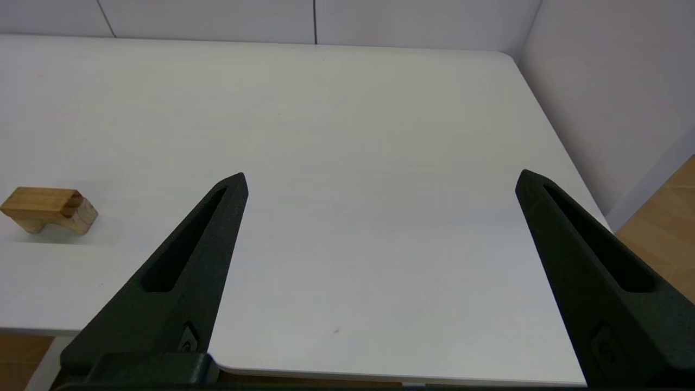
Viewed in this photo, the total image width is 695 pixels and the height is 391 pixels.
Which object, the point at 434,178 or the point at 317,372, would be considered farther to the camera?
the point at 434,178

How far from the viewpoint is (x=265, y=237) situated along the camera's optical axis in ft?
1.279

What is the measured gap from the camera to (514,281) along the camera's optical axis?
35.7 centimetres

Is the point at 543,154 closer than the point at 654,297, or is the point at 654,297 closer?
the point at 654,297

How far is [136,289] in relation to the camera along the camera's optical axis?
7.7 cm

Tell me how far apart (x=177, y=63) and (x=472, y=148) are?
55.7cm

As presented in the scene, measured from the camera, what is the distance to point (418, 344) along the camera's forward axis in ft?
1.027

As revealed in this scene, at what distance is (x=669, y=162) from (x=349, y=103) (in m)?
0.415

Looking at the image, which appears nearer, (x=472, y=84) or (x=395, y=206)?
(x=395, y=206)

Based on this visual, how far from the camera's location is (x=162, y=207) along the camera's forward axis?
0.417 meters

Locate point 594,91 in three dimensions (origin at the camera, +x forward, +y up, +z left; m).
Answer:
(0.487, 0.149, -0.344)

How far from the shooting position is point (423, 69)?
26.08 inches

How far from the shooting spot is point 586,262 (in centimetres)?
8.5

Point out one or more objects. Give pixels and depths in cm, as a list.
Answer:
- arched block (48, 209): 35.0 cm

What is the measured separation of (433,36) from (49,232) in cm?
68.7

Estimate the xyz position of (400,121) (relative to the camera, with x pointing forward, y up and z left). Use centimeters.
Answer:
(54.6, 11.9, -8.1)

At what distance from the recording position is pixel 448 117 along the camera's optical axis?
55.5 centimetres
